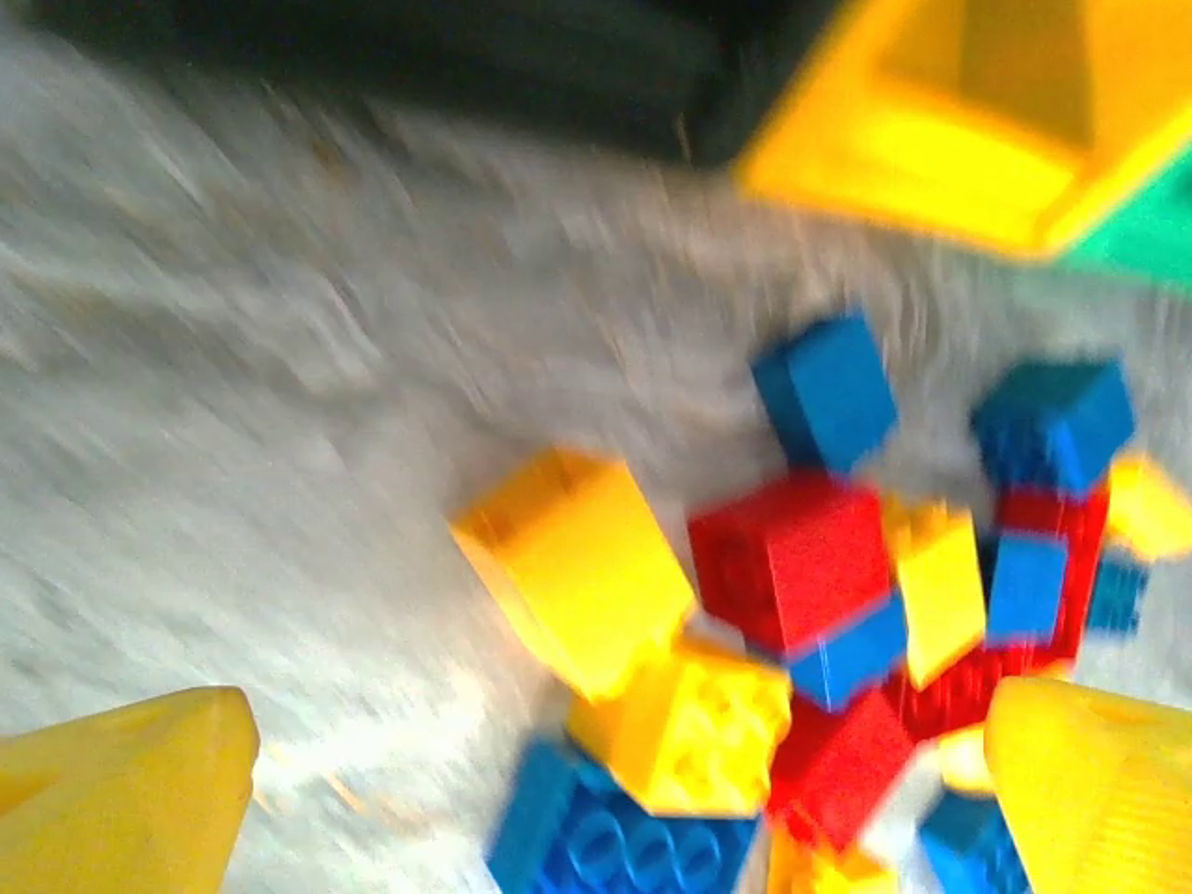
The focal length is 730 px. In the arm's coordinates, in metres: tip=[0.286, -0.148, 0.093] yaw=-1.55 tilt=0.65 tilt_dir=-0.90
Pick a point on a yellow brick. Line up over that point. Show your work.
Yellow brick: at (578, 568)
Going straight down, the gripper lands at: (429, 586)
Gap right in the picture ≈ 0.020 m
Gap up in the picture ≈ 0.009 m
Picture right, in the arm's axes = (cos(yaw), sin(yaw)) = (cos(-1.55), sin(-1.55)) = (0.021, -1.000)
Picture up, in the arm's axes = (-sin(yaw), cos(yaw)) = (1.000, 0.021)
Move = gap right · picture right + gap up · picture up = 0.020 · (0.021, -1.000) + 0.009 · (1.000, 0.021) = (0.009, -0.020) m
Target = tip + move = (0.286, -0.148) + (0.009, -0.020) = (0.295, -0.168) m
Distance to move = √(0.009² + (-0.020)²) = 0.022 m
Lined up to begin with (within 0.02 m)? 0.022 ≥ 0.02, so no
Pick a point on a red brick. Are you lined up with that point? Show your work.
Red brick: at (792, 555)
Going straight down, the gripper lands at: (429, 586)
Gap right in the picture ≈ 0.078 m
Gap up in the picture ≈ 0.004 m
Picture right, in the arm's axes = (cos(yaw), sin(yaw)) = (cos(-1.55), sin(-1.55)) = (0.021, -1.000)
Picture up, in the arm's axes = (-sin(yaw), cos(yaw)) = (1.000, 0.021)
Move = gap right · picture right + gap up · picture up = 0.078 · (0.021, -1.000) + 0.004 · (1.000, 0.021) = (0.006, -0.078) m
Target = tip + move = (0.286, -0.148) + (0.006, -0.078) = (0.292, -0.226) m
Distance to move = √(0.006² + (-0.078)²) = 0.078 m
Lined up (within 0.02 m)? 0.078 ≥ 0.02, so no
